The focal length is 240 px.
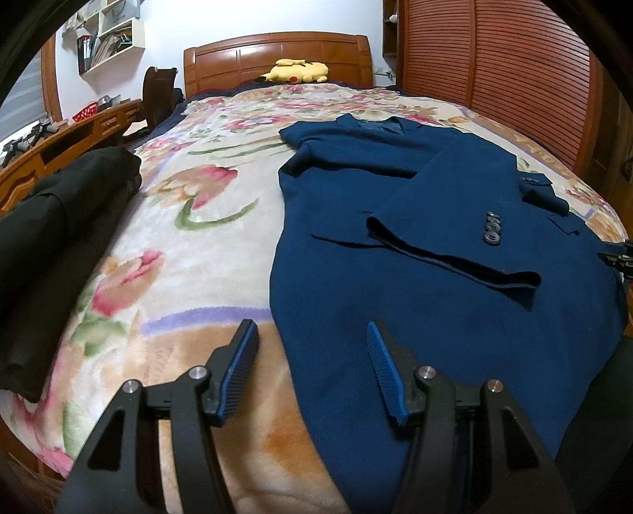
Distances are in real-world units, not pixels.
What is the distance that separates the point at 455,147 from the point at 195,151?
0.52 m

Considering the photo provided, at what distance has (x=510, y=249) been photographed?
134mm

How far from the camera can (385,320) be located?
0.398 ft

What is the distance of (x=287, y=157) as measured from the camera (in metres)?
0.36

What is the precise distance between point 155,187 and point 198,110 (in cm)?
111.5

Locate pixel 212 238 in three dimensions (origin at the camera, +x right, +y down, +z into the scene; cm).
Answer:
(-9.4, -2.2, 21.0)

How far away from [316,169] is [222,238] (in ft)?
0.52

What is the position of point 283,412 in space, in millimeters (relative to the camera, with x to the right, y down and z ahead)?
(-14, 66, 92)

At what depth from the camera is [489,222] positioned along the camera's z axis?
15.8 centimetres

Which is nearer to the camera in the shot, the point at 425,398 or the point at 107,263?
the point at 425,398

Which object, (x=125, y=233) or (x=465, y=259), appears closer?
(x=465, y=259)

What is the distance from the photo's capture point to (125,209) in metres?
0.28

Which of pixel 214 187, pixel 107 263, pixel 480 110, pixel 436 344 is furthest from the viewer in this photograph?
pixel 480 110

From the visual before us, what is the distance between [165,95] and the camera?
963 mm

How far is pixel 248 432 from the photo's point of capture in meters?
0.08

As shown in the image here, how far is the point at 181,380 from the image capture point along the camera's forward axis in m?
0.07

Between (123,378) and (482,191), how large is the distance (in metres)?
0.34

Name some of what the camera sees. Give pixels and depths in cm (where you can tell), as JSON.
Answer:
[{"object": "yellow plush toy", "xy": [295, 71], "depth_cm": 126.9}, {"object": "wooden headboard", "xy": [277, 51]}, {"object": "wooden desk", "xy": [79, 131]}, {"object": "slatted wooden door", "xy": [495, 59]}, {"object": "black garment", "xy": [59, 245]}, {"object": "dark blue suit jacket", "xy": [415, 301], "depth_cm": 12.9}]
